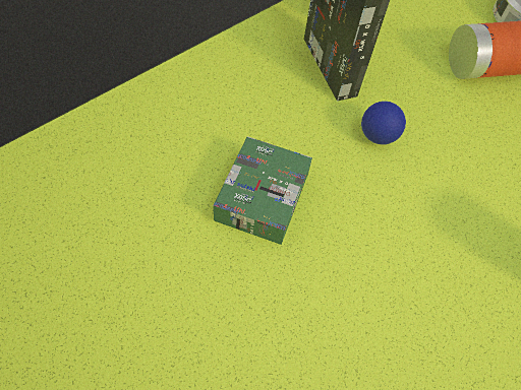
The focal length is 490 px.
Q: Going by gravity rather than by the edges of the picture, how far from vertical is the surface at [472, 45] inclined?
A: Roughly 1 deg.
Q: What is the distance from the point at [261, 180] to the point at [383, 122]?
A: Roughly 0.123 m.
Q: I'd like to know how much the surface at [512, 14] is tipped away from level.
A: Roughly 89 deg.
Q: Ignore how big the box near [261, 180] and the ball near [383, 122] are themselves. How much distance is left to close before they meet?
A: Roughly 0.064 m.
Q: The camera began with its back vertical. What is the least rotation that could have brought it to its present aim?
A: Roughly 58 deg.
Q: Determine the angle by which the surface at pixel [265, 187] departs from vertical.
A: Roughly 90 deg.
